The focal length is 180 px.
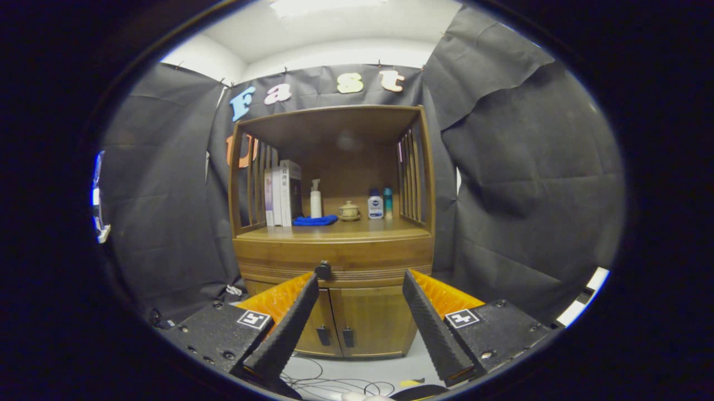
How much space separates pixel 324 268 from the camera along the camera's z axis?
361 mm

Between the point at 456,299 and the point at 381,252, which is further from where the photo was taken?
the point at 381,252

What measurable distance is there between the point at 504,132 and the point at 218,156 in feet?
5.359

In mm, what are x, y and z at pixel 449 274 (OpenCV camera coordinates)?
(557, 522, 962)

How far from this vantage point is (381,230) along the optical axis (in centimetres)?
49.2

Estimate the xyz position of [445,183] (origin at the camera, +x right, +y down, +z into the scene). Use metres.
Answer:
(0.511, -0.137, 1.006)

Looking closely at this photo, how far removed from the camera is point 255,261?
0.394m

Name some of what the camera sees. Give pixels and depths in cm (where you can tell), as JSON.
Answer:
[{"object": "blue cloth", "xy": [315, 221], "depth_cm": 60.2}, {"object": "floor", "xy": [413, 362]}, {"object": "teal bottle", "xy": [387, 202], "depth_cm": 72.6}, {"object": "wooden cabinet", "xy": [334, 250], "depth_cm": 40.0}, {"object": "small lidded pot", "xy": [349, 210], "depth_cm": 67.2}, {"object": "white spray bottle", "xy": [316, 198], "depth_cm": 69.3}]

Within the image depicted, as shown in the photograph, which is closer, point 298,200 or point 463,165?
point 298,200

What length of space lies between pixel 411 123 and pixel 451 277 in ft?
3.304

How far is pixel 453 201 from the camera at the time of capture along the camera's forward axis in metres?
0.999

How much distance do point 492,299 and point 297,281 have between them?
88.4cm

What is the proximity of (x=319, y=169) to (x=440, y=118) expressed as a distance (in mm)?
868

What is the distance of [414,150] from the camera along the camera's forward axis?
1.618ft

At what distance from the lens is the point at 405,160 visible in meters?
0.604

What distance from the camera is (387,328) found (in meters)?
0.407

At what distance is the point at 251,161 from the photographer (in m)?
0.498

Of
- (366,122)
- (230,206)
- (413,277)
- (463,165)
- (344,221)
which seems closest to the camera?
(413,277)
